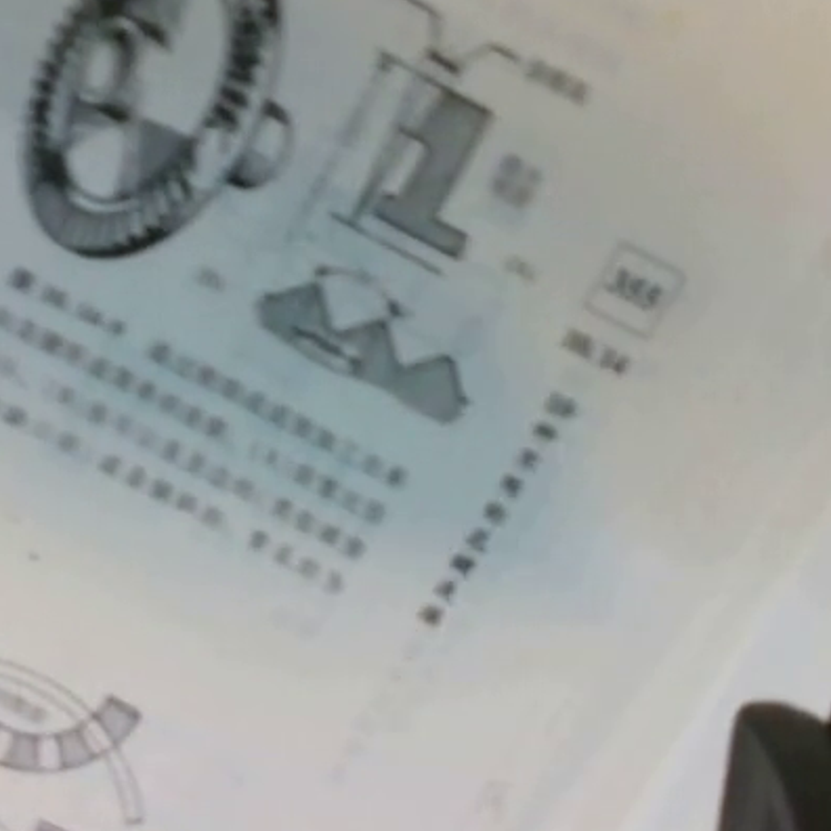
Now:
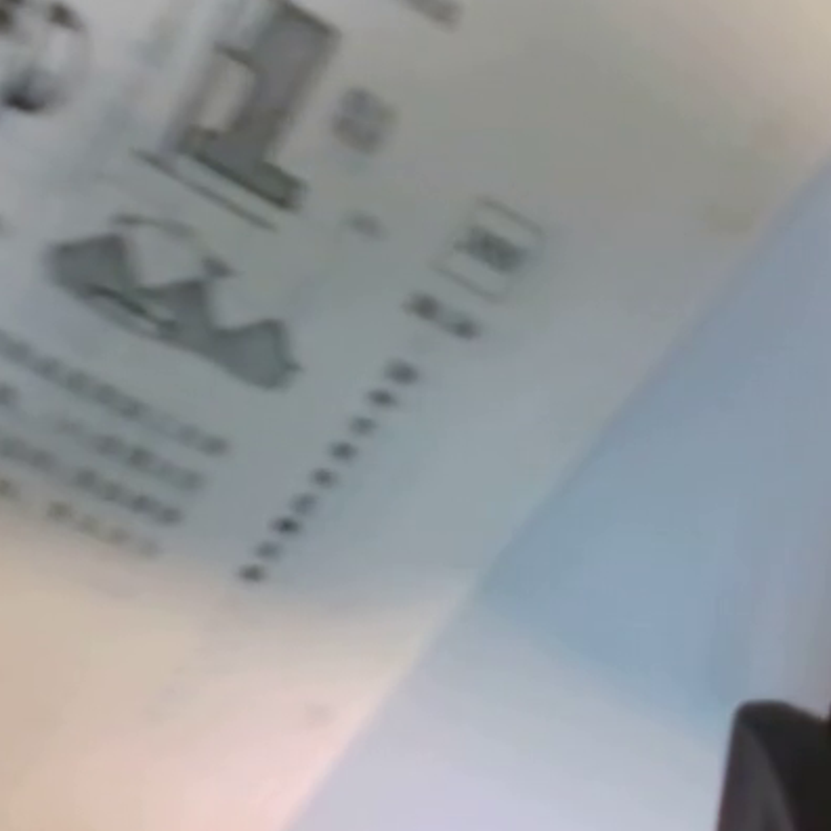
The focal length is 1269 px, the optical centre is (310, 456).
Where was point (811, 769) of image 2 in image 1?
on the gripper
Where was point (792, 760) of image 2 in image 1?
on the gripper
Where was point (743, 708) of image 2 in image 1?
on the gripper
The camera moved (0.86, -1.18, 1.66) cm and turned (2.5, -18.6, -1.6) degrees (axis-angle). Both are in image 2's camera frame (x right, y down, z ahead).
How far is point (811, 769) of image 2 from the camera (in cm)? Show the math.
Same point in image 1: it moves with the camera, so can't triangulate
Estimated depth ≈ 10.2 cm
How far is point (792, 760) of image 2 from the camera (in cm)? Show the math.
Same point in image 1: it moves with the camera, so can't triangulate
Estimated depth ≈ 10.3 cm
